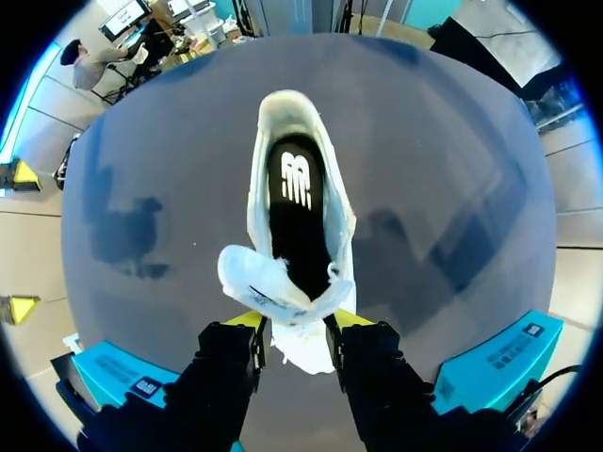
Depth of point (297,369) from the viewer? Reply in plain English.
The depth of point (297,369) is 23.8 cm.
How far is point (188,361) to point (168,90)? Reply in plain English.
Taking depth into account, point (188,361) and point (168,90) are 52.1 cm apart.
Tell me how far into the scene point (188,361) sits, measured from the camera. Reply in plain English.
From the lens, point (188,361) is about 24.9 cm away.
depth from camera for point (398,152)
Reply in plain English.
The distance from the camera to point (398,152) is 23.8 cm.
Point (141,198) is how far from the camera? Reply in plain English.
The estimated depth of point (141,198) from the camera is 26.2 cm.
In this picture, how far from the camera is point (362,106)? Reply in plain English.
The camera sees point (362,106) at a depth of 24.2 cm.
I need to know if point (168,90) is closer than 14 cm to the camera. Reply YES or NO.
NO
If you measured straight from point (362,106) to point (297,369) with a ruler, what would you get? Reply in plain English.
The estimated distance from point (297,369) to point (362,106) is 39.5 cm.
